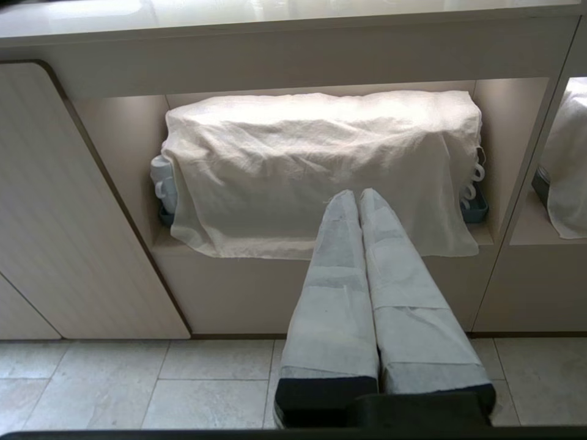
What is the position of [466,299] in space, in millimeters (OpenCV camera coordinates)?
(454, 208, 1007)

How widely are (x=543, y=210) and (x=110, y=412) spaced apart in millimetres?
1252

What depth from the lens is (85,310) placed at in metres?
1.148

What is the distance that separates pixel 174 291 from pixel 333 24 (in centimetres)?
78.5

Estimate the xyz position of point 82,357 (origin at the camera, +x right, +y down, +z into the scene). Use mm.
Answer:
(-636, 418, 1251)

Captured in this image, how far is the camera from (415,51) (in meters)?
0.592

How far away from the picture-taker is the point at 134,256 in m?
0.969

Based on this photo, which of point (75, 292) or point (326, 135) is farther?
point (75, 292)

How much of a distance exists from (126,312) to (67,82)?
665mm

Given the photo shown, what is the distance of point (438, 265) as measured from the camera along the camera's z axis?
0.924 m

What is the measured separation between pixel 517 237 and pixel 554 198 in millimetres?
135

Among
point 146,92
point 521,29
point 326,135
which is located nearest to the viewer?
point 521,29

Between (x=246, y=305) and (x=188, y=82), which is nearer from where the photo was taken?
(x=188, y=82)

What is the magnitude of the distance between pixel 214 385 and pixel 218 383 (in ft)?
0.039

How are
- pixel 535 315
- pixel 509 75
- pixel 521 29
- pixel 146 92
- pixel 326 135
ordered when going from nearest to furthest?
pixel 521 29
pixel 509 75
pixel 146 92
pixel 326 135
pixel 535 315

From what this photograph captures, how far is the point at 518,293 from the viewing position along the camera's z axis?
0.971 metres

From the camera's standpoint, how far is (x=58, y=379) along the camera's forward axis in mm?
1210

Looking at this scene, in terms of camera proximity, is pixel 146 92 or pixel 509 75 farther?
pixel 146 92

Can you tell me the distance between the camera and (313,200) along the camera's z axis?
35.99 inches

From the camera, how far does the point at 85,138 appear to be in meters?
0.757

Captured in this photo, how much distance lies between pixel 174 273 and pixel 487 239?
0.759 meters

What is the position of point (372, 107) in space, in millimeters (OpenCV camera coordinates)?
(189, -266, 937)

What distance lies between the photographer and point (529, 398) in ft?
3.270
